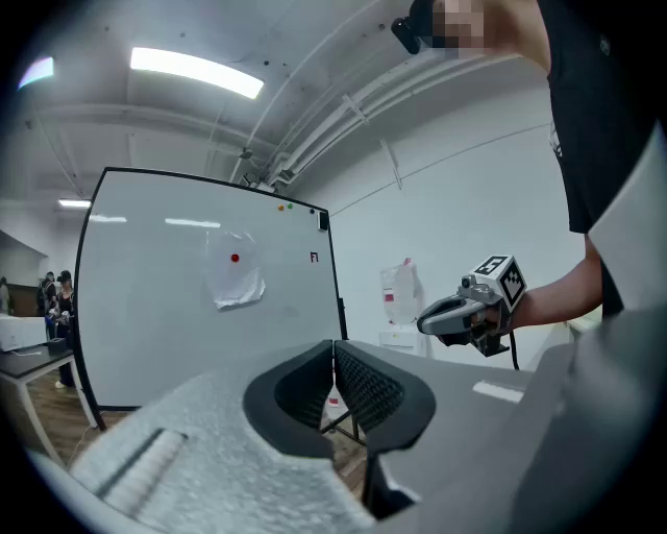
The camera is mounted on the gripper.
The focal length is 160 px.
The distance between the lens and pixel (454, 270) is 107 cm.
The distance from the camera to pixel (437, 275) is 116 cm.
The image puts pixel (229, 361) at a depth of 49 cm.
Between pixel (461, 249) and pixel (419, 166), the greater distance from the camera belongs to pixel (419, 166).
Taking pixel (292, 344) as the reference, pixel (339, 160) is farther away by 122 cm.
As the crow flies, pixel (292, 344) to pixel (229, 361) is 28 cm.
